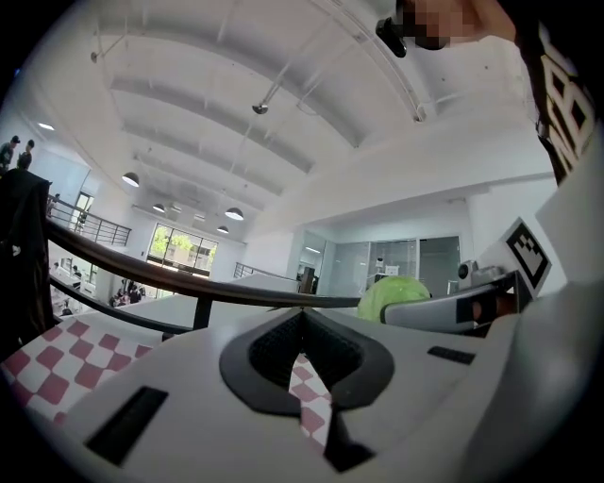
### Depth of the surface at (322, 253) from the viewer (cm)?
It's roughly 468.8 centimetres from the lens.

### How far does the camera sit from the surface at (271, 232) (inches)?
Roughly 181.5 inches.

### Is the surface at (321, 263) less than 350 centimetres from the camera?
no

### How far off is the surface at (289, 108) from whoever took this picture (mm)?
About 2091 millimetres.

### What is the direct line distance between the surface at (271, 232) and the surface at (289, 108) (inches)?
About 135.0 inches apart.

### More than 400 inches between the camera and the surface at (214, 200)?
no

